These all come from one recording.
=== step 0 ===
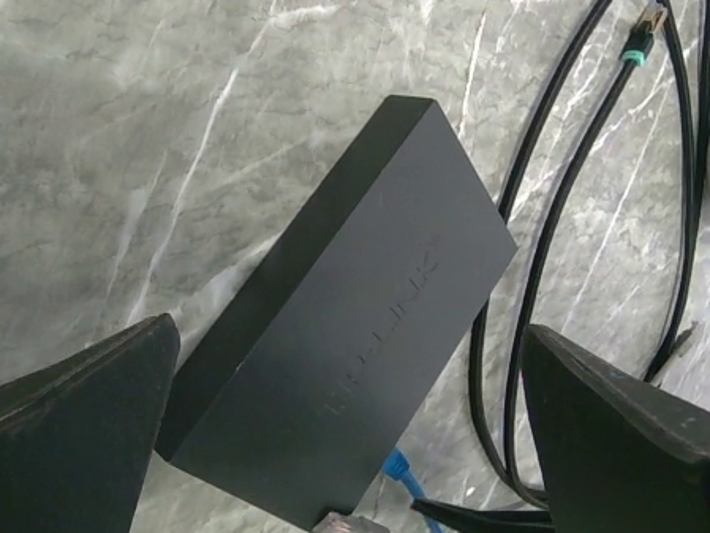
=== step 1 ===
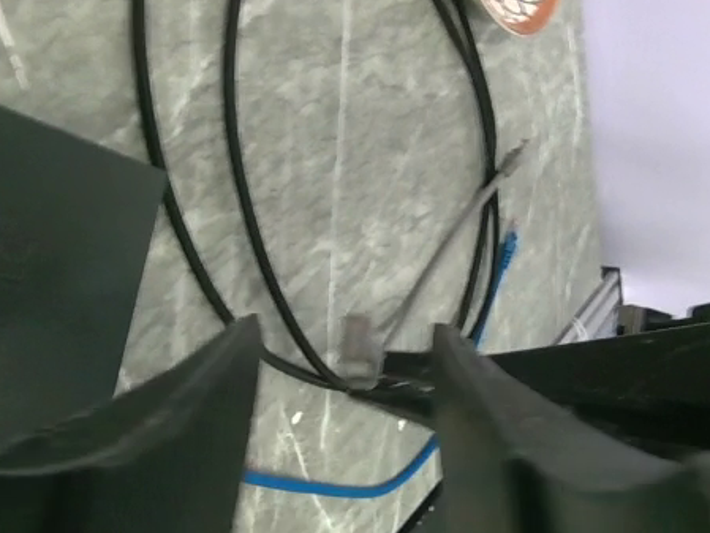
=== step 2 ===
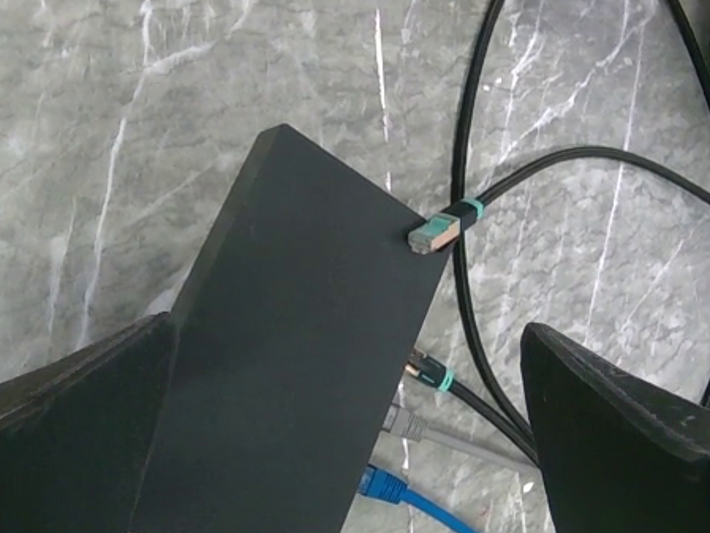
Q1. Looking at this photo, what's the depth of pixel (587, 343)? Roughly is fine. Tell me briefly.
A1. Around 382 millimeters.

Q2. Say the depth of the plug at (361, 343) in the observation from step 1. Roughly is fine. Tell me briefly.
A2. 391 millimeters.

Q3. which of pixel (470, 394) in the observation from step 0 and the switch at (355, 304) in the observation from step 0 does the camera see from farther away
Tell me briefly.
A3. Pixel (470, 394) in the observation from step 0, I'd say.

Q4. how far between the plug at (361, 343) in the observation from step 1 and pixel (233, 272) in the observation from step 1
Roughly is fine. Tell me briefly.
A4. Looks like 113 millimeters.

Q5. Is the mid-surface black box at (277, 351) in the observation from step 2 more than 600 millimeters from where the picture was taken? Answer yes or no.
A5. No.

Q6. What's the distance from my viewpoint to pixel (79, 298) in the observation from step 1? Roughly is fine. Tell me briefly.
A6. Somewhere near 225 millimeters.

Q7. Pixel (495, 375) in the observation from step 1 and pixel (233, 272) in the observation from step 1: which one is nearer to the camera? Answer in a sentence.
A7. Pixel (495, 375) in the observation from step 1 is closest.

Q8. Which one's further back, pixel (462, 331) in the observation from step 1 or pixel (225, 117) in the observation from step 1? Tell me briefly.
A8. Looks like pixel (462, 331) in the observation from step 1.

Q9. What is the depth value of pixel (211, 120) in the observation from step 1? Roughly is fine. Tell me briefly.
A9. Roughly 294 millimeters from the viewpoint.

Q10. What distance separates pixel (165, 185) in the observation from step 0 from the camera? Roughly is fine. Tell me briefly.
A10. 198 millimeters.

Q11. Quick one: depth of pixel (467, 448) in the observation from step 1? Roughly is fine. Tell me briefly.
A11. About 92 millimeters from the camera.

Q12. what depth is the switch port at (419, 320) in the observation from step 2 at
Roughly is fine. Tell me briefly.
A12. Estimated at 279 millimeters.

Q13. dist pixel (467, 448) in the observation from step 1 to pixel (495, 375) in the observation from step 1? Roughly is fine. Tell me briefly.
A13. About 17 millimeters, straight-line.

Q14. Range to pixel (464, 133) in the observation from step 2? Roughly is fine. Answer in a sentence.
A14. I'd say 319 millimeters.

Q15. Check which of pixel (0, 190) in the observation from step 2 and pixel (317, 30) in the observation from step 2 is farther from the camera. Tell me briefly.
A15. Looks like pixel (317, 30) in the observation from step 2.

